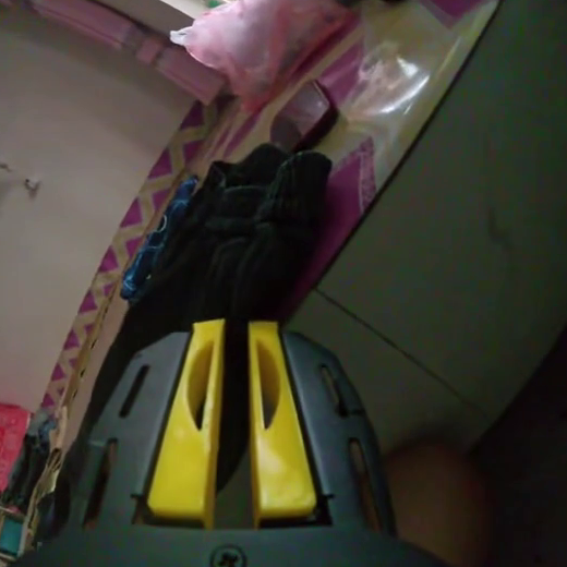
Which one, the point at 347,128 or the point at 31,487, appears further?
the point at 31,487

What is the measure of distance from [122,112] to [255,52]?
6.033 feet

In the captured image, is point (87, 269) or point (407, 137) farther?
point (87, 269)

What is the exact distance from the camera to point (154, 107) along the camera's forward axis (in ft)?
6.665

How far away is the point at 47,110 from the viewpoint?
171.9cm

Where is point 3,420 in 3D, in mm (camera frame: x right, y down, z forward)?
(-2885, 1351, 2150)

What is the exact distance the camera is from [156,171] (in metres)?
2.187

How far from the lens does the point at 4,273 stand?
6.418ft

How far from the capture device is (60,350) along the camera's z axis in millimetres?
2361

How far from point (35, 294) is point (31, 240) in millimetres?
489

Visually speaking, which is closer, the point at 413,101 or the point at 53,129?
the point at 413,101

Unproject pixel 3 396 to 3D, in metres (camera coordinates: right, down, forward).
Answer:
(-2.929, 1.114, 2.253)

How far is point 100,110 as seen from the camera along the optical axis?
1895mm

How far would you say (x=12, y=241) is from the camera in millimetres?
1915

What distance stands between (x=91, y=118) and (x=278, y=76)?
198.4cm

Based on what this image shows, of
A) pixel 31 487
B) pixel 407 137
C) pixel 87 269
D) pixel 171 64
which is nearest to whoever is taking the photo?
pixel 407 137

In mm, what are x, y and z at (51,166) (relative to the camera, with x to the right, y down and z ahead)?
(-1720, -969, 1883)

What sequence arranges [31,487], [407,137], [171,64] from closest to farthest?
[407,137], [31,487], [171,64]

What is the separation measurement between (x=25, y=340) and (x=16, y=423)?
1.007 m

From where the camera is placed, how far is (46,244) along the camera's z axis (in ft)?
6.729

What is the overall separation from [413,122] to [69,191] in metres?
2.554

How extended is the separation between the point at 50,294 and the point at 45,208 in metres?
0.748

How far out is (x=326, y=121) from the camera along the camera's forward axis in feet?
1.097
